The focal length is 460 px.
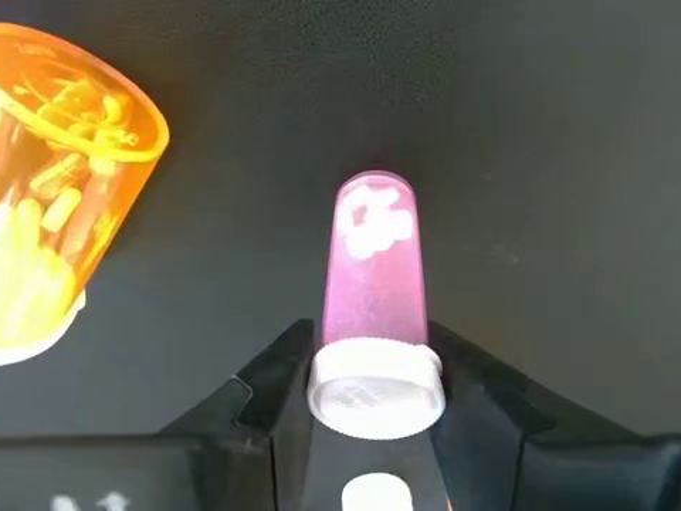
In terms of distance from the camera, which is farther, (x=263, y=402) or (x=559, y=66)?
(x=559, y=66)

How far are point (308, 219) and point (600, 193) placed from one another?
0.080 m

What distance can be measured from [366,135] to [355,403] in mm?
65

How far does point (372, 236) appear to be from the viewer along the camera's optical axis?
0.101m

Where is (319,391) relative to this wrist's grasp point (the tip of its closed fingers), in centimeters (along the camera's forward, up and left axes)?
(-2.9, -0.4, 1.0)

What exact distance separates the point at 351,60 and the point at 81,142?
0.059 m

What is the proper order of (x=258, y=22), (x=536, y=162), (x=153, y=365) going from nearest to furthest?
(x=258, y=22), (x=536, y=162), (x=153, y=365)

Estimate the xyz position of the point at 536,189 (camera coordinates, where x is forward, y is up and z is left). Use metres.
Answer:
(0.126, 0.018, -0.053)

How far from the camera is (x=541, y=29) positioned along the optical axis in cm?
10.1

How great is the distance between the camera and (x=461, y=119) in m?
0.113

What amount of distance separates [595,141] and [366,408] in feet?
0.292

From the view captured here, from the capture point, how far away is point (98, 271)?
139 mm

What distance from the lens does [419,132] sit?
0.376ft

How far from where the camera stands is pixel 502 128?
0.377 feet

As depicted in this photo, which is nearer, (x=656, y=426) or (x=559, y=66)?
(x=559, y=66)

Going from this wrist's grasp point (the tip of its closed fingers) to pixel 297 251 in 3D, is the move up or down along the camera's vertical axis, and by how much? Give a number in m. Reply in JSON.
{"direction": "up", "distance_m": 0.021}

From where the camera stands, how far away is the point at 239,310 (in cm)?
15.0

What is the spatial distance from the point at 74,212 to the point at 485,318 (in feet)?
0.409

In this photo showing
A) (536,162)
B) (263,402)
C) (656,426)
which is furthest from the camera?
(656,426)

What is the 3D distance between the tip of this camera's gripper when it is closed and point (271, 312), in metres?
0.051

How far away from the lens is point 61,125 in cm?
8.4

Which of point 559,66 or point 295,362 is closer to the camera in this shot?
point 295,362

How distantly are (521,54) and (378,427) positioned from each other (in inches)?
3.41

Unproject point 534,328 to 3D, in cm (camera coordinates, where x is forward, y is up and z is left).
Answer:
(15.9, -2.5, -6.6)

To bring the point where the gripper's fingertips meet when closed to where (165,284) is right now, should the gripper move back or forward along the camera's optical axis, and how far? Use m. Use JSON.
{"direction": "forward", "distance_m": 0.033}

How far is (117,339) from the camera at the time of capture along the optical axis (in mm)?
158

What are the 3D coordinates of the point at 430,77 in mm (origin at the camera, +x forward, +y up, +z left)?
(107, 41, -21)
